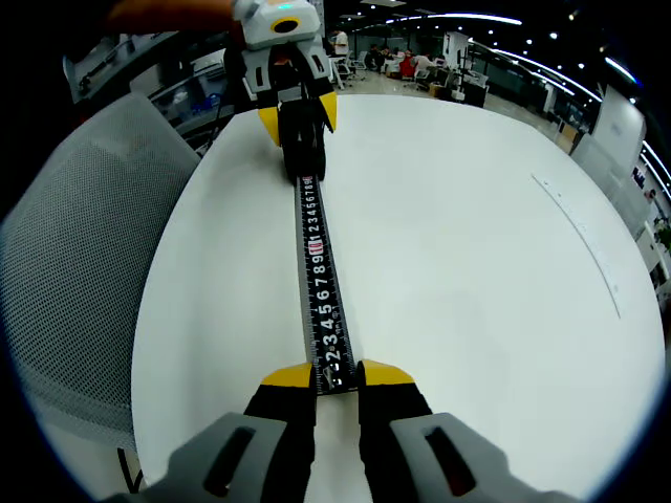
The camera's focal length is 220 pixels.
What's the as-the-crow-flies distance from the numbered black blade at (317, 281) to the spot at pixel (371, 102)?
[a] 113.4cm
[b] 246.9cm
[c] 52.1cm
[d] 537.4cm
[c] 52.1cm

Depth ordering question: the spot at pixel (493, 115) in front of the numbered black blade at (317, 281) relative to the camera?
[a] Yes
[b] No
[b] No

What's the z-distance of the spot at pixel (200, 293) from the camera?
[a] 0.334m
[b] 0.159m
[b] 0.159m

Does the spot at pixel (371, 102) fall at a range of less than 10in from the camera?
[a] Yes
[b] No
[b] No

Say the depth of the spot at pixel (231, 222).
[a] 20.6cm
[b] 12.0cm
[a] 20.6cm

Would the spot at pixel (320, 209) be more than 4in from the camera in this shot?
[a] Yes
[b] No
[a] Yes

